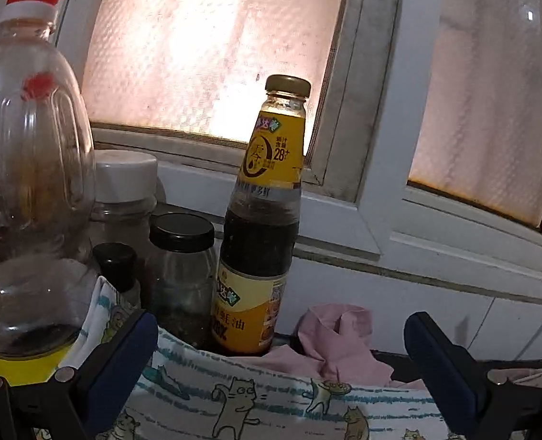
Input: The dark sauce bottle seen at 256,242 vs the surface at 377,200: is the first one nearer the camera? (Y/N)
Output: Y
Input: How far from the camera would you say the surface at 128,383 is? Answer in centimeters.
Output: The surface at 128,383 appears at a camera distance of 7.3 cm.
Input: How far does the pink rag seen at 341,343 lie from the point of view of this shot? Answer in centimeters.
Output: In this image, the depth of the pink rag seen at 341,343 is roughly 23.8 cm.
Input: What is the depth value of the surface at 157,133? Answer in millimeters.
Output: The surface at 157,133 has a depth from the camera of 305 mm.
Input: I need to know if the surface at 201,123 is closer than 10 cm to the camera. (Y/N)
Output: N
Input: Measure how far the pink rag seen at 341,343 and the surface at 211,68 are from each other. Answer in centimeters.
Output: The distance of the pink rag seen at 341,343 from the surface at 211,68 is about 30.1 cm.
